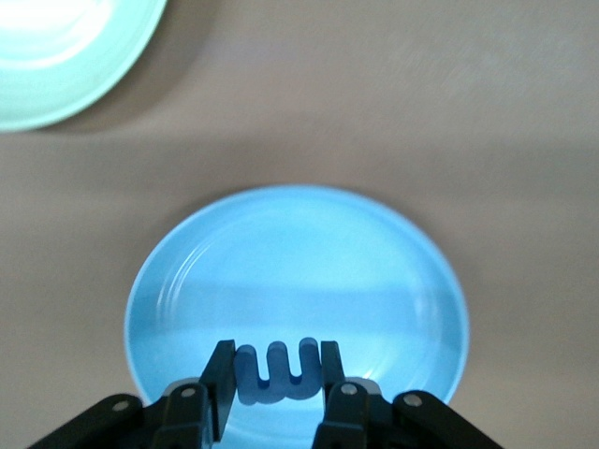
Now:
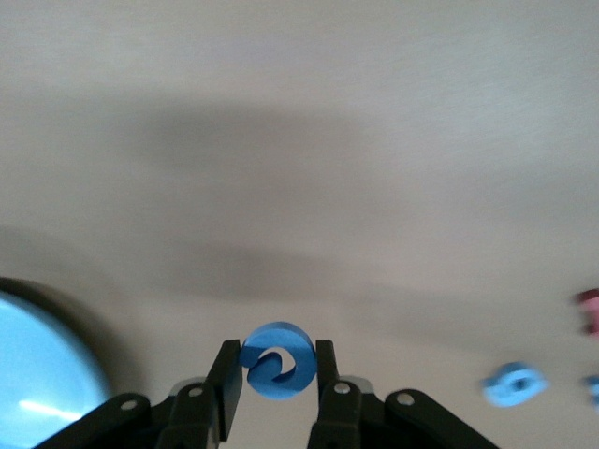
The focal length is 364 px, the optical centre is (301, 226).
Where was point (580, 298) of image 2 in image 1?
out of view
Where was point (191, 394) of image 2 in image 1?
on the gripper
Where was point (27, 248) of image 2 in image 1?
[375, 152]
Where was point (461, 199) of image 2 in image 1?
out of view
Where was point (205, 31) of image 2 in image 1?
out of view
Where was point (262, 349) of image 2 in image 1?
moved
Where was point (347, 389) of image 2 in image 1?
on the gripper
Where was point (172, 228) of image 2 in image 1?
[575, 88]
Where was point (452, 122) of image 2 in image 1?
out of view
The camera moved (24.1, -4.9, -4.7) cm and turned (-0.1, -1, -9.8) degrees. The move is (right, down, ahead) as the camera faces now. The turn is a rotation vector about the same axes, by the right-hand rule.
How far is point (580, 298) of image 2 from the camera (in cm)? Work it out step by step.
Same point in image 1: out of view, so can't triangulate
Depth by eye ≈ 22.1 cm
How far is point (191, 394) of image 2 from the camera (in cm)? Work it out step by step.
Same point in image 1: it moves with the camera, so can't triangulate
Depth by eye ≈ 11.4 cm
